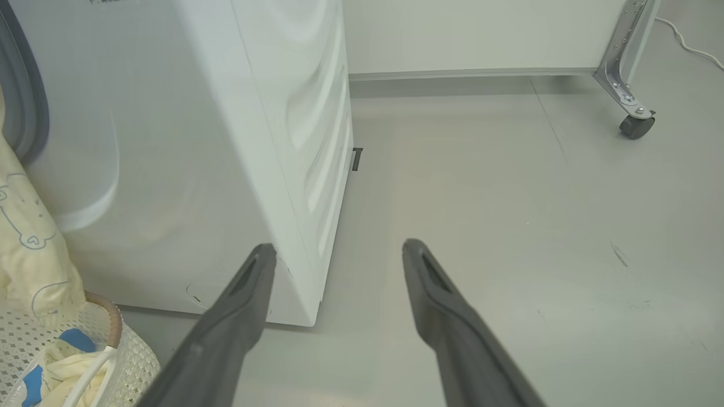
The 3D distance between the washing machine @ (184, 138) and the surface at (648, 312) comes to 24.5 inches.
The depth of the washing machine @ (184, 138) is 8.2 inches.
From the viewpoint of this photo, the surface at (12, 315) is 15.8 inches away.
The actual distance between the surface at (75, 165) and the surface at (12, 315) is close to 13.5 inches.
